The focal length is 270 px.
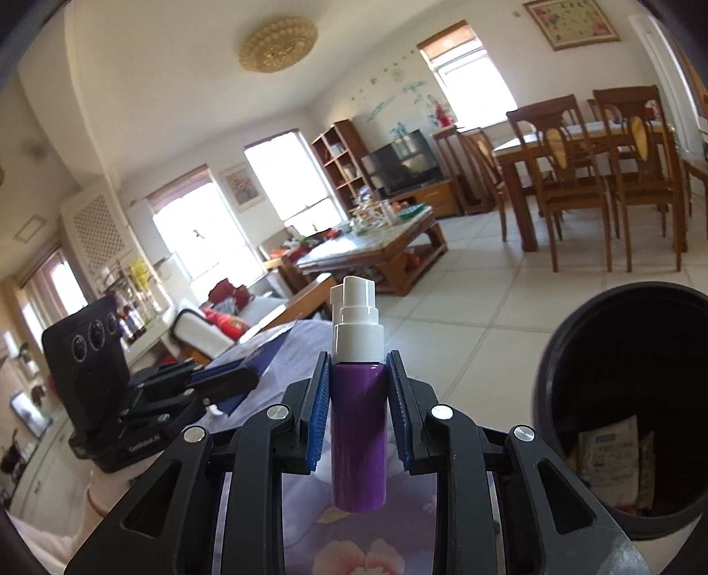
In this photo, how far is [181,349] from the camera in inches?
46.84

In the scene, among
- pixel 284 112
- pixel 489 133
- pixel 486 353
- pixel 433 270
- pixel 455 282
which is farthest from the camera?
pixel 284 112

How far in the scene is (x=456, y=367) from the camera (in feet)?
3.970

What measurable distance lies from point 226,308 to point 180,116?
2279 millimetres

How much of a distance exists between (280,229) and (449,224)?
8.089ft

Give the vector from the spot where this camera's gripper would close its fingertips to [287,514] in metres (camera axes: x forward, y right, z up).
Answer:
(0.070, -0.066, -0.176)

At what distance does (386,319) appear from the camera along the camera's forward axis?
1.943 metres

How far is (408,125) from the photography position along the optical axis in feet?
10.732

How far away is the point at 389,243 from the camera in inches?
77.18

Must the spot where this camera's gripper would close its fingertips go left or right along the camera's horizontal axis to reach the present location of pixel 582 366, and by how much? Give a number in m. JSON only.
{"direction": "right", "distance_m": 0.265}

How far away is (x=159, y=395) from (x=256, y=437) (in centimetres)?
17.7

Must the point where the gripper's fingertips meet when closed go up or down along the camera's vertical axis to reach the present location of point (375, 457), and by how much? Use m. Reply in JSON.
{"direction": "down", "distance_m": 0.028}

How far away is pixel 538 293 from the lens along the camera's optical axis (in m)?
1.305

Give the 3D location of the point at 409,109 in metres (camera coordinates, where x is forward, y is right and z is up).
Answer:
(3.081, 0.759, 2.581)

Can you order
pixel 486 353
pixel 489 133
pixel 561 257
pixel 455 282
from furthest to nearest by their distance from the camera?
pixel 489 133
pixel 455 282
pixel 561 257
pixel 486 353

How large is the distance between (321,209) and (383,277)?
2.684 metres

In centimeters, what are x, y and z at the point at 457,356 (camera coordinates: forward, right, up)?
(127.2, 51.3, -29.6)

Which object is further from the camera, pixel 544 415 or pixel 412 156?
pixel 412 156

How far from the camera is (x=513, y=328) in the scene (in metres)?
1.207

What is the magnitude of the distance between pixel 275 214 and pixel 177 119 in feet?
7.013

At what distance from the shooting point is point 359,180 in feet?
13.771

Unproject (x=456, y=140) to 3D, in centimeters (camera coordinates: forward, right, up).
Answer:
(275.6, 123.0, 188.2)

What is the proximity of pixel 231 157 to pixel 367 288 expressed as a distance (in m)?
4.344

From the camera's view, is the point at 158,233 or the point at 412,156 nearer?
the point at 158,233

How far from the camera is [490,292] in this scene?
1573 mm

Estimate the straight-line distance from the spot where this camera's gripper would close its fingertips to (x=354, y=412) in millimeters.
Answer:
30

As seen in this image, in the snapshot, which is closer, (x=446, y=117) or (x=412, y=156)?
(x=446, y=117)
